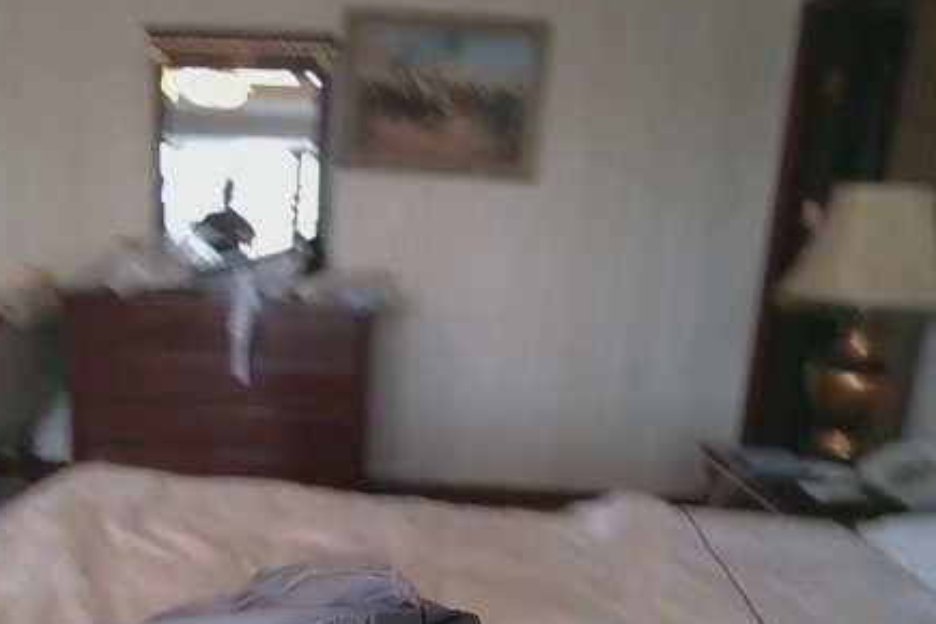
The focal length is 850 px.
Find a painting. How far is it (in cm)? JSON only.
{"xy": [444, 91], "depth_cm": 337.8}
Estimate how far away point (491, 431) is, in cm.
369.5
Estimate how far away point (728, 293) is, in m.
3.511
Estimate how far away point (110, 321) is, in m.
3.163
